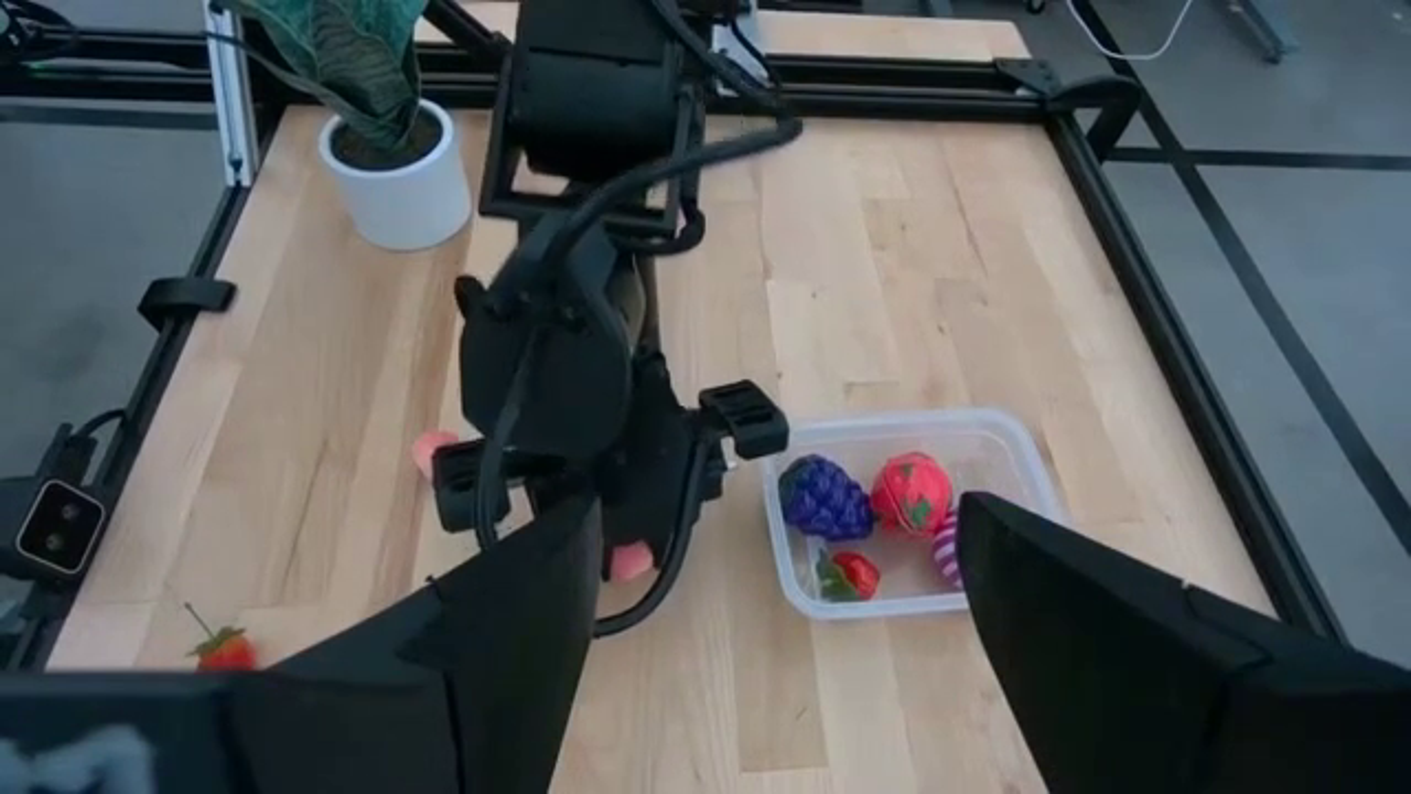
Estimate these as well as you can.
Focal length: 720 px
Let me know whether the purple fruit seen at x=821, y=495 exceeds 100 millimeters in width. no
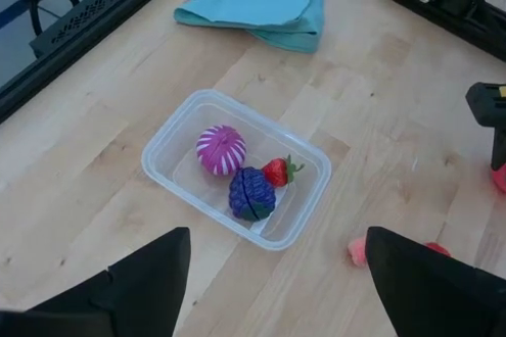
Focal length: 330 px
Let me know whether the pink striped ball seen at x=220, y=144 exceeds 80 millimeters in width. no
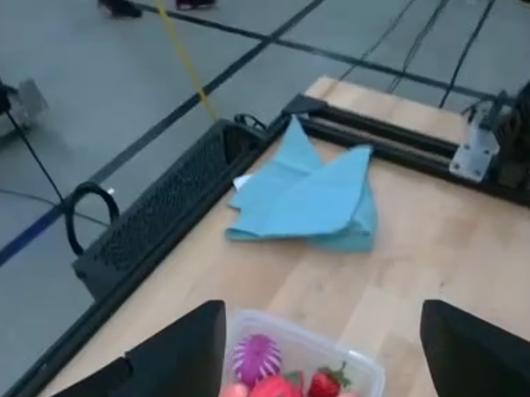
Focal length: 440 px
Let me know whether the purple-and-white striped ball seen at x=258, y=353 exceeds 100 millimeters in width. no
